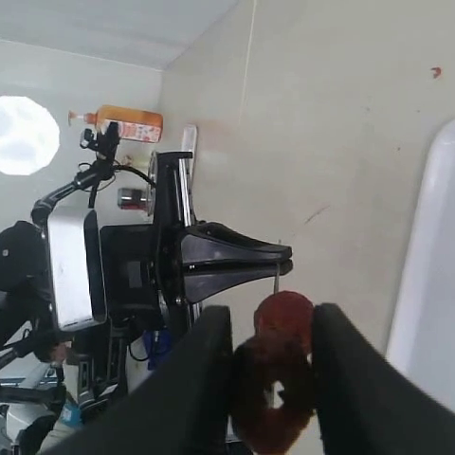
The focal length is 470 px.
**Question:** Move the jaws to point at the wrinkled reddish-brown date at (x=269, y=399): how far each way? Report lengths in inches. Return JSON. Use signs: + is right and down.
**Answer:** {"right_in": -0.1, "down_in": 0.2}

**Question:** Work out how far the wrinkled reddish-brown date at (x=269, y=399) is from the camera's viewpoint. Report lengths in inches. Return JSON.
**Answer:** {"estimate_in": 4.3}

